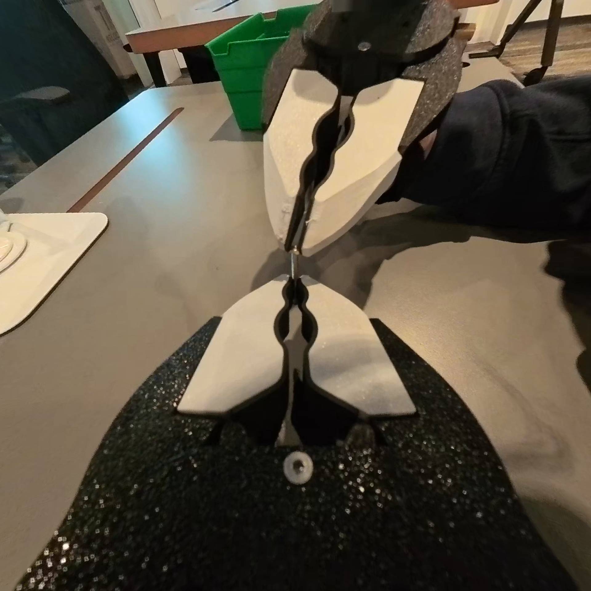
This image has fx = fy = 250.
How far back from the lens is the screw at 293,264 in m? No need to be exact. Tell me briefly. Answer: Roughly 0.13 m from the viewpoint.
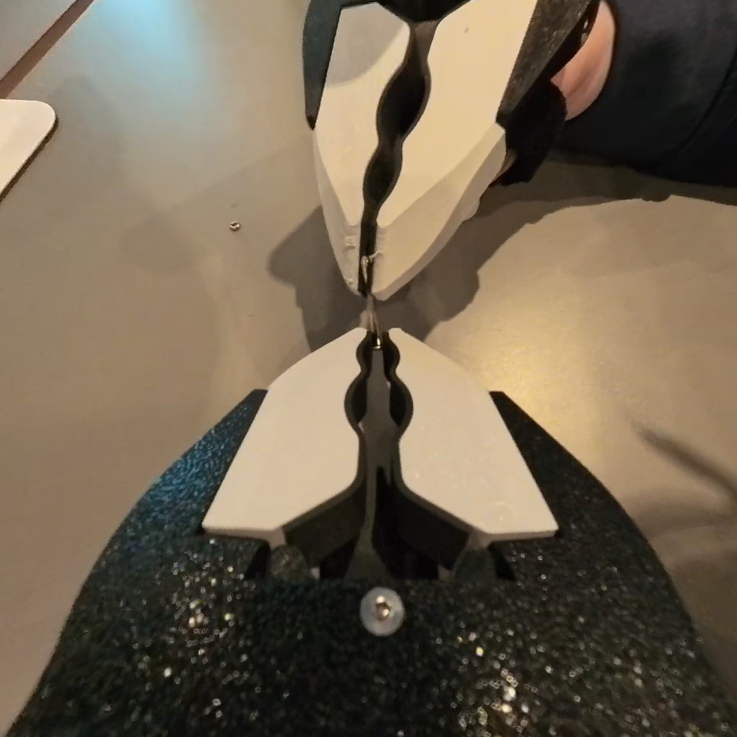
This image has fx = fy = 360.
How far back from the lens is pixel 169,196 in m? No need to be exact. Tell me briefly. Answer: Roughly 0.23 m from the viewpoint.
